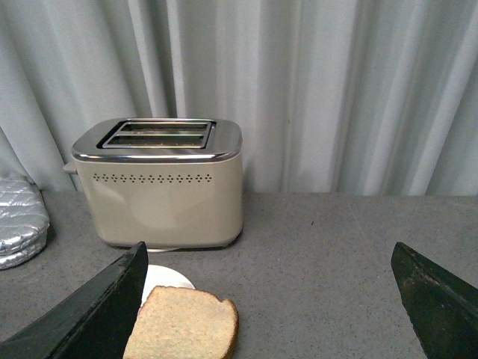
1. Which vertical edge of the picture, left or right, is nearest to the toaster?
Left
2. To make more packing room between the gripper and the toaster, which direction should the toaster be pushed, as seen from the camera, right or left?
Left
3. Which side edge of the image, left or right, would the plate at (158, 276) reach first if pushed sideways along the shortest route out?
Left
